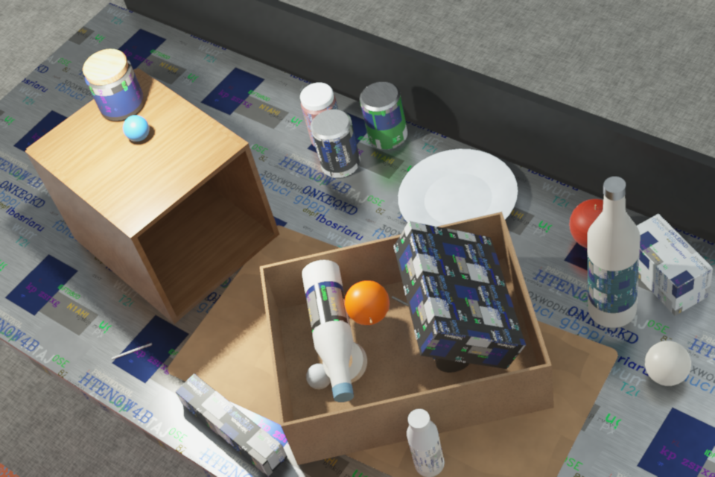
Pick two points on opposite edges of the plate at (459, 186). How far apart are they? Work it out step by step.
Real size ≈ 20.6 cm
Opposite edges: (399, 193), (515, 180)
Apparent size = √((515 - 399)² + (193 - 180)²) = 117 px
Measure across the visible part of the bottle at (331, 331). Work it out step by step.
Real size ≈ 5.8 cm
Opposite edges: (313, 335), (350, 327)
Apparent size = √((350 - 313)² + (335 - 327)²) = 38 px
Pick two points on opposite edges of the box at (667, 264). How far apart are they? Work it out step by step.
Real size ≈ 9.6 cm
Opposite edges: (646, 285), (689, 245)
Apparent size = √((689 - 646)² + (285 - 245)²) = 59 px
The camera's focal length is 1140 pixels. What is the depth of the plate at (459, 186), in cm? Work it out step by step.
Distance from the camera = focal length · real size / apparent size = 1140 · 20.6 / 117 = 200.7 cm
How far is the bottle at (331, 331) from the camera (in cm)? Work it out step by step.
Distance from the camera = focal length · real size / apparent size = 1140 · 5.8 / 38 = 174.0 cm
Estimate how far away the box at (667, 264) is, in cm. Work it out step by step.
Distance from the camera = focal length · real size / apparent size = 1140 · 9.6 / 59 = 185.5 cm
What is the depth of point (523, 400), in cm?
169.8
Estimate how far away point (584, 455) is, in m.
1.673
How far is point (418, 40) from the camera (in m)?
3.476
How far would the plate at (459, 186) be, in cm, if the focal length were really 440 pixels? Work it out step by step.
Distance from the camera = focal length · real size / apparent size = 440 · 20.6 / 117 = 77.5 cm
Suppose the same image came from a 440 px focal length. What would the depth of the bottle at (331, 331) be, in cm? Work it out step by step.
Distance from the camera = focal length · real size / apparent size = 440 · 5.8 / 38 = 67.2 cm
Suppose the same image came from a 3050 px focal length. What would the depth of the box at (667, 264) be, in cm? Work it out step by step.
Distance from the camera = focal length · real size / apparent size = 3050 · 9.6 / 59 = 496.3 cm
